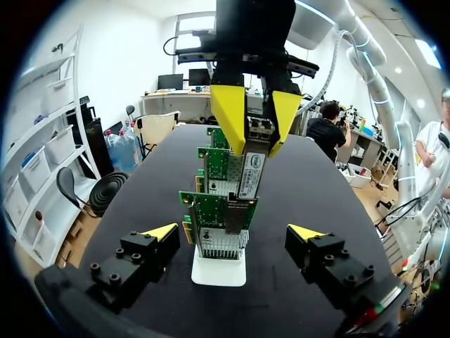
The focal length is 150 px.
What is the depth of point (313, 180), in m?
0.398
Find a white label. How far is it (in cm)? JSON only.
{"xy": [254, 165], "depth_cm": 9.5}
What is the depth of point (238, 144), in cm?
9.5
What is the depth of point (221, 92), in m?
0.102
